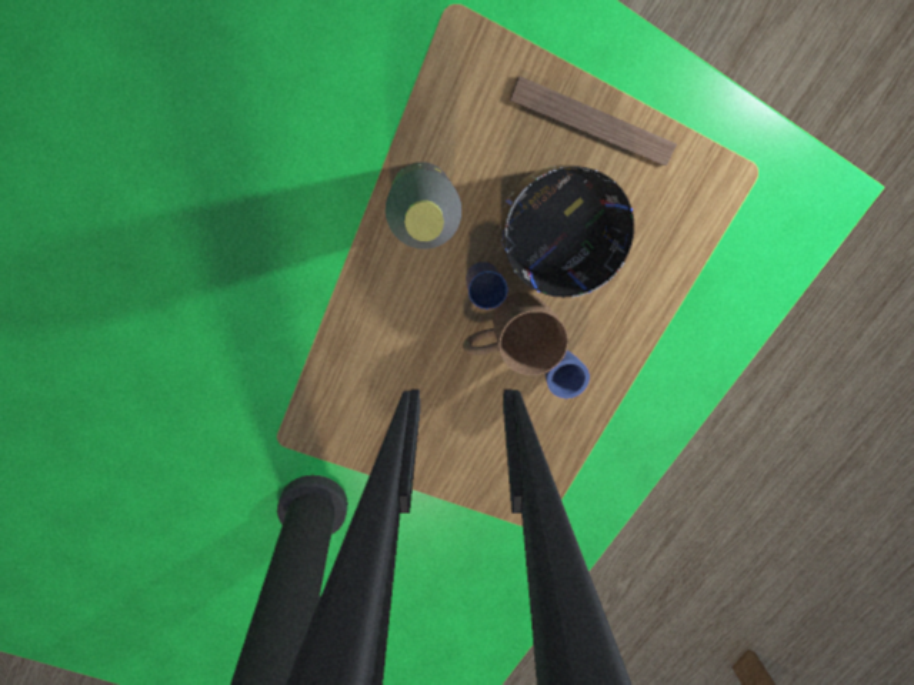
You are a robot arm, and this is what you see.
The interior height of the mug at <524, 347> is 75 millimetres.
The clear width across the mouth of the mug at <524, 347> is 73 millimetres.
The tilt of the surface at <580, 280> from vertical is 4°.
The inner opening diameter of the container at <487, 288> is 40 millimetres.
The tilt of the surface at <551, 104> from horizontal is 0°.
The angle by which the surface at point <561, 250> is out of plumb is 90°.
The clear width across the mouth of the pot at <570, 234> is 129 millimetres.
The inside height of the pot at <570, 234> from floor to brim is 76 millimetres.
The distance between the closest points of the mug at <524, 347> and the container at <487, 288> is 12 millimetres.
